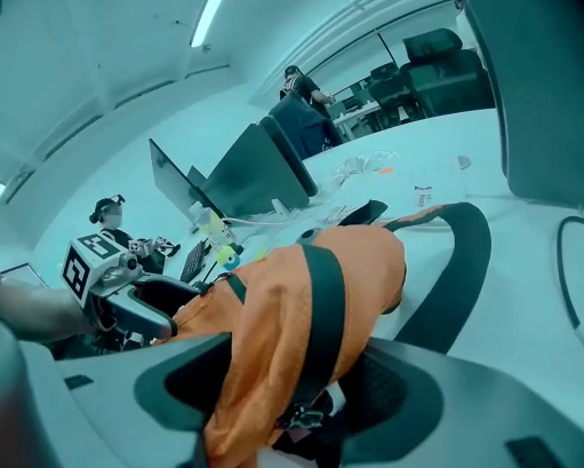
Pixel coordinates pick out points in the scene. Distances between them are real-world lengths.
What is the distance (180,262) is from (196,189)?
2.220ft

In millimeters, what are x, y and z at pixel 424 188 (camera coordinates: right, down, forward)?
(229, -82, 259)

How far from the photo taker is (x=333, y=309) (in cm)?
6.0

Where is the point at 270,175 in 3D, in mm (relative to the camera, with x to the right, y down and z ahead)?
(-57, -157, 453)

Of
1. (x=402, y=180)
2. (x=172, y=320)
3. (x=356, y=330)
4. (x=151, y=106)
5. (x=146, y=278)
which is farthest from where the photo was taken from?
(x=151, y=106)

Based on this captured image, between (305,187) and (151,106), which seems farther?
(151,106)

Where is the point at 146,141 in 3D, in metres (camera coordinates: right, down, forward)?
(-2.222, -1.504, 2.033)

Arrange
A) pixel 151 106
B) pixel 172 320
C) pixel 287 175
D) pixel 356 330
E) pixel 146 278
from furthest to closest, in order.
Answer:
pixel 151 106, pixel 287 175, pixel 146 278, pixel 172 320, pixel 356 330

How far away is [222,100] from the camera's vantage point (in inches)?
106.30

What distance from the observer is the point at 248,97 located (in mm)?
2991

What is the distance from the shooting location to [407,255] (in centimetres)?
19.3

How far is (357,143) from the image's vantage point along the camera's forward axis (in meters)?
0.743

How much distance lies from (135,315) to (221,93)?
12.983 ft

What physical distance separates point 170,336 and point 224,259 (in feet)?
0.750

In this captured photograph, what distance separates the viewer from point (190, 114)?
2394 mm

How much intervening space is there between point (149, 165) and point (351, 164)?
2939mm

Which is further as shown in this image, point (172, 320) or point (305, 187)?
point (305, 187)

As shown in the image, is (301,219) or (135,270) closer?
(135,270)

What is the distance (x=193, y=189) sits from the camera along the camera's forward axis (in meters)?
0.505

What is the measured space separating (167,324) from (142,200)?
9.326 ft

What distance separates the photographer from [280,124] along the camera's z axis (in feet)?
3.639

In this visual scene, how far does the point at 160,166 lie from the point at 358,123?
361.1 cm

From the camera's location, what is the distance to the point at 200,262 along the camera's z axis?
64.5 centimetres
